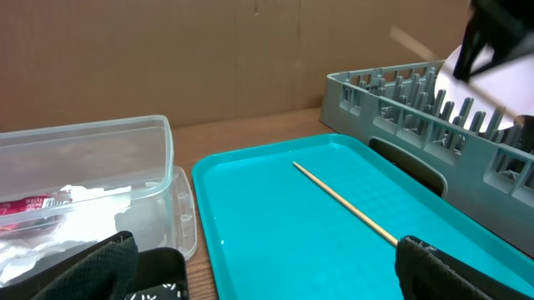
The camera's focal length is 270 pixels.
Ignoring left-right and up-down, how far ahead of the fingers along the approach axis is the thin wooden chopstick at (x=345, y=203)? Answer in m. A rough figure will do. 0.23
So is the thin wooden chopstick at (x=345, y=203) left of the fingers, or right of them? right
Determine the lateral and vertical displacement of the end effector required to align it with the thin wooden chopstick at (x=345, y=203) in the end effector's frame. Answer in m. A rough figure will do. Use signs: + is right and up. 0.11, -0.15
